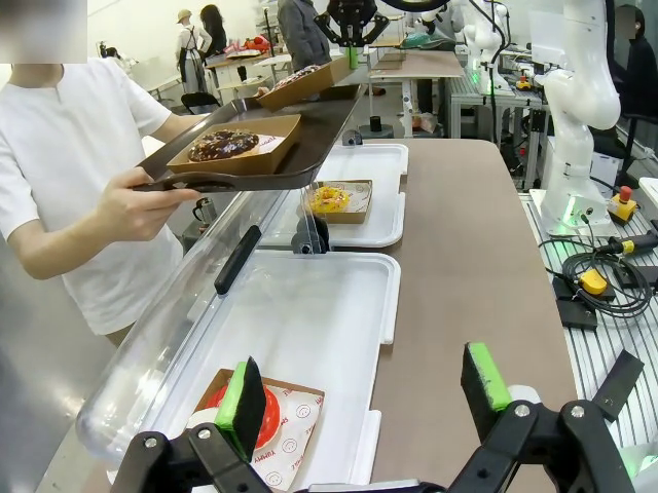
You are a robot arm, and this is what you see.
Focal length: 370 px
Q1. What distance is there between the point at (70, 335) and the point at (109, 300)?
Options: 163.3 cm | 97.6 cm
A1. 163.3 cm

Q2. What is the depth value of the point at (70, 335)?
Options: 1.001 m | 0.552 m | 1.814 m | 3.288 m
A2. 1.814 m

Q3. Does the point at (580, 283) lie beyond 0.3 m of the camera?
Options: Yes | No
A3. Yes

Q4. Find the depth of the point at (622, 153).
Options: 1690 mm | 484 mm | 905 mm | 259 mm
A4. 1690 mm

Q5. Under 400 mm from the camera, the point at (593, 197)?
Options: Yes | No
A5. No

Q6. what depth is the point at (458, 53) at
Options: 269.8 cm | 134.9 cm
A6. 269.8 cm

